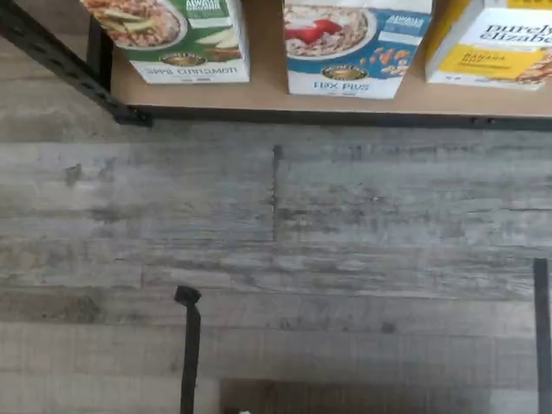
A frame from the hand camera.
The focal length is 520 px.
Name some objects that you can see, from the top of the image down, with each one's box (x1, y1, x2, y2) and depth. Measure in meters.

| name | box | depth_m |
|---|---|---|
| blue cereal box | [284, 0, 432, 99] | 0.499 |
| yellow cereal box | [426, 0, 552, 90] | 0.498 |
| green cereal box | [81, 0, 249, 84] | 0.516 |

